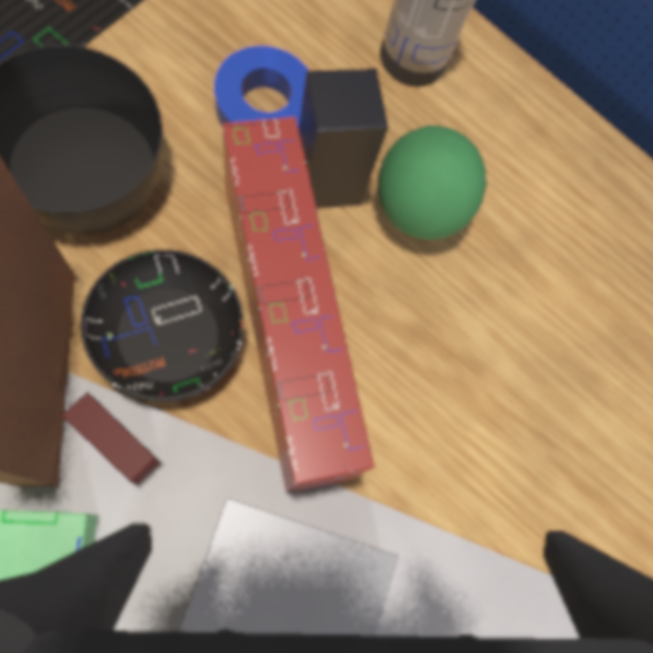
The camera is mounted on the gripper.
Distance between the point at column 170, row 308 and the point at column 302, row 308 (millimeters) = 98
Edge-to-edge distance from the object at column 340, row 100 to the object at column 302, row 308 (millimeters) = 6
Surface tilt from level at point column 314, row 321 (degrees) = 0
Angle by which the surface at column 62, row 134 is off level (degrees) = 0
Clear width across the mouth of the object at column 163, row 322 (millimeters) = 84
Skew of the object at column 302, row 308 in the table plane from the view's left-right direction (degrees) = 78
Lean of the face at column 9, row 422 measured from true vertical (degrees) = 0
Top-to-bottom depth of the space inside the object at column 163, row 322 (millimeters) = 22
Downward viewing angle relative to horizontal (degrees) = 70
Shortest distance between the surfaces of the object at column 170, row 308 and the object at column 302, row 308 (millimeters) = 5
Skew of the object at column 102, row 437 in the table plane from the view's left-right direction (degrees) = 43
